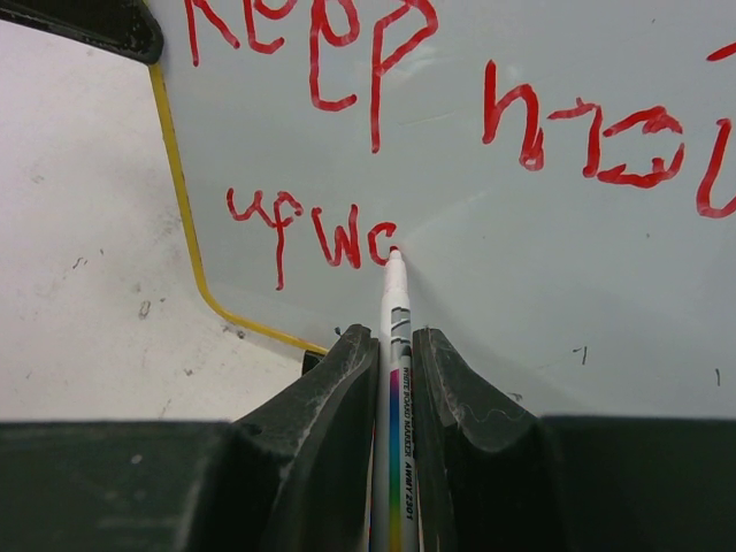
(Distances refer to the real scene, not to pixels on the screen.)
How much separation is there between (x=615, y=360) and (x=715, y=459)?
168mm

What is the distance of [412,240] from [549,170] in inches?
2.32

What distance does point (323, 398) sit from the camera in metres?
0.087

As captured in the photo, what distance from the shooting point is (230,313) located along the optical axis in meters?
0.270

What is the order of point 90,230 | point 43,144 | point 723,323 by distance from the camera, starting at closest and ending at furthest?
point 723,323 → point 90,230 → point 43,144

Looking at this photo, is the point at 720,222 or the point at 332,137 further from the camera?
the point at 332,137

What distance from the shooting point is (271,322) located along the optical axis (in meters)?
0.258

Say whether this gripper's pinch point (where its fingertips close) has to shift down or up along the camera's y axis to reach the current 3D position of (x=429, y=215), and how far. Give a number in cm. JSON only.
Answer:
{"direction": "up", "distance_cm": 4.0}

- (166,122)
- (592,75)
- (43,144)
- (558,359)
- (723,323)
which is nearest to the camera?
(592,75)

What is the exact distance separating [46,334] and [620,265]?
314 mm

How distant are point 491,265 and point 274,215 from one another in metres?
0.095

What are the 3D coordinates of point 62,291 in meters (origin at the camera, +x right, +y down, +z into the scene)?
(-0.187, 0.010, 0.319)

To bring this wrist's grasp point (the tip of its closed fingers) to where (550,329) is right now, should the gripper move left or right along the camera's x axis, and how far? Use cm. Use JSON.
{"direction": "right", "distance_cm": 6.1}

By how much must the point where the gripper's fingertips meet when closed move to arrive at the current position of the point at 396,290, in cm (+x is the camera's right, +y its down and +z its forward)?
(0.1, -1.3, 1.6)

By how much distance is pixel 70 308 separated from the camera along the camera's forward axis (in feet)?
1.027

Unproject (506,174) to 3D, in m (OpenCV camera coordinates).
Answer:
(0.045, -0.033, 0.158)

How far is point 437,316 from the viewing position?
20.7 cm

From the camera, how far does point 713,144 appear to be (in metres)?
0.127

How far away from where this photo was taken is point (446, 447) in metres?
0.062

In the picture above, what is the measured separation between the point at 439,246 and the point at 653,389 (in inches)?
3.81

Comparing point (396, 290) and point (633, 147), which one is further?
point (396, 290)

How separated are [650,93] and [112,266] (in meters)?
0.307

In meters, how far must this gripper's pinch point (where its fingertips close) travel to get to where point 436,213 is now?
0.053

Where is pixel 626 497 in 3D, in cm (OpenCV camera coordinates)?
(1.5, 1.3, 2.8)

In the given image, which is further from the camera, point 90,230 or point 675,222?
point 90,230

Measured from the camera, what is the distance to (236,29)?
0.174 m

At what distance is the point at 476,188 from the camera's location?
0.545 feet
